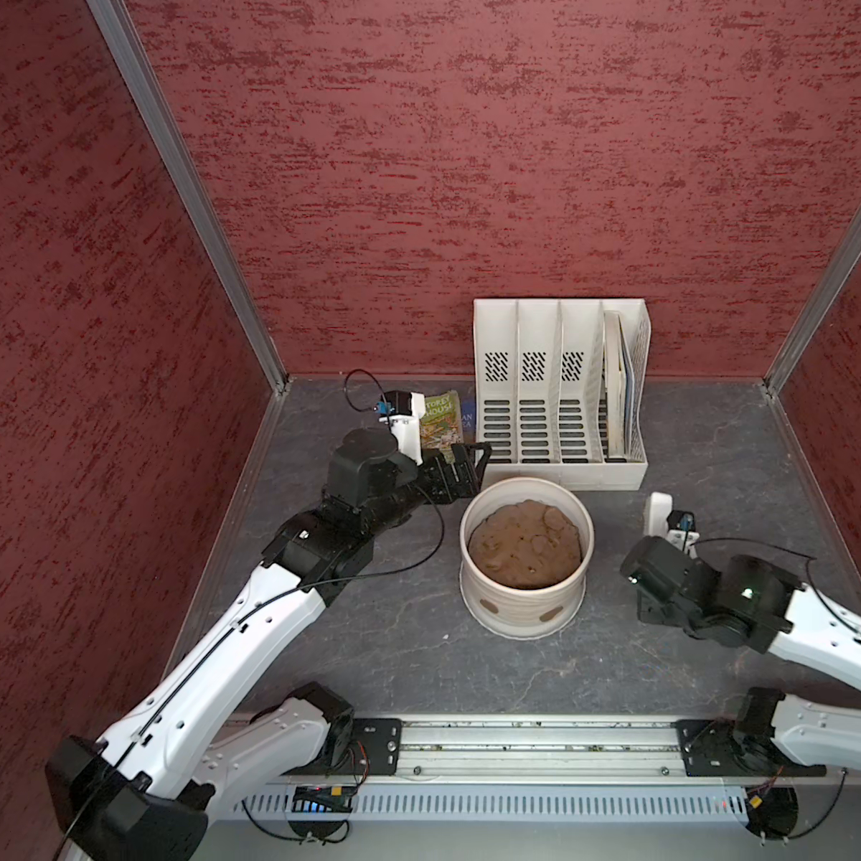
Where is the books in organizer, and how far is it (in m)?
(619, 378), 0.918 m
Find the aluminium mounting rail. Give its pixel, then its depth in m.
(449, 753), 0.762 m
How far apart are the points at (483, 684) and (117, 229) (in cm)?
87.1
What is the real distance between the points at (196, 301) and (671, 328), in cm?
96.0
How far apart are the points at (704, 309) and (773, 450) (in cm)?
33.8
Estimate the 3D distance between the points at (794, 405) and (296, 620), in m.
1.160
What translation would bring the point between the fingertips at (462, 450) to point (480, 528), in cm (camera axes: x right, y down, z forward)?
1.8, 13.8, 15.6
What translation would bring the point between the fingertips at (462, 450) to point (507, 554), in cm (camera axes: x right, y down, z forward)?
6.4, 17.1, 10.6
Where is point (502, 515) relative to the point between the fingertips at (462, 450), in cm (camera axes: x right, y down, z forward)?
5.5, 11.9, 17.0
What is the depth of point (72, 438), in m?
0.675
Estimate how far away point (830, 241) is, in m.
1.000
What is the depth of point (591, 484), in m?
1.038
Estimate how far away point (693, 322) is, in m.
1.143
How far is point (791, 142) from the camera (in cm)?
86.0
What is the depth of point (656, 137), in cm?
84.7
